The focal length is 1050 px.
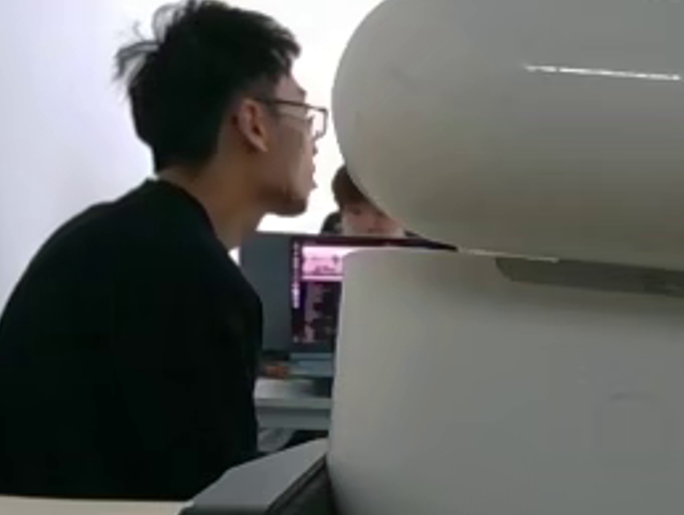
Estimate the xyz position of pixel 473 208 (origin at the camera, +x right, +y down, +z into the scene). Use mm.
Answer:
(10, -4, 81)

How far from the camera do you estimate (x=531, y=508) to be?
0.275 feet

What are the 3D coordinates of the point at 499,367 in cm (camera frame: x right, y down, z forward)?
(1.3, 0.9, 8.5)

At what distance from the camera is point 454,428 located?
86mm

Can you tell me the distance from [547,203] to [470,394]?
0.69 inches

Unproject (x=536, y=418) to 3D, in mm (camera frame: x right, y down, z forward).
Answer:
(16, 13, 84)

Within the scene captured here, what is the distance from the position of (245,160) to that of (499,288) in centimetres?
111.1

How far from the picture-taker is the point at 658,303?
0.08m

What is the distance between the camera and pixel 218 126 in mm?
1173

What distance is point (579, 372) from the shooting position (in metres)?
0.08

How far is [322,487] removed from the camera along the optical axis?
9.1cm

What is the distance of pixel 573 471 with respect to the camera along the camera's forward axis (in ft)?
0.27

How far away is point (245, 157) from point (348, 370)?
110.5 cm

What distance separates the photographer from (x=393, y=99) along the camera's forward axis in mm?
79

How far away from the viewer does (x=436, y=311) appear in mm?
87
